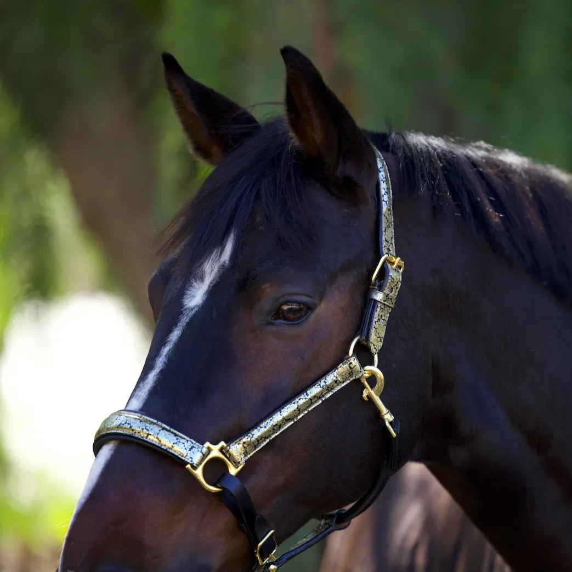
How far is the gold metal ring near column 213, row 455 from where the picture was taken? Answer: 1.29 metres
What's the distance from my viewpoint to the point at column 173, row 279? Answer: 1.40 metres
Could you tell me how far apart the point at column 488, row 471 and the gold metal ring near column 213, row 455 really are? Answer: 0.39 metres
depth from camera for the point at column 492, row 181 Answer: 1.52 metres
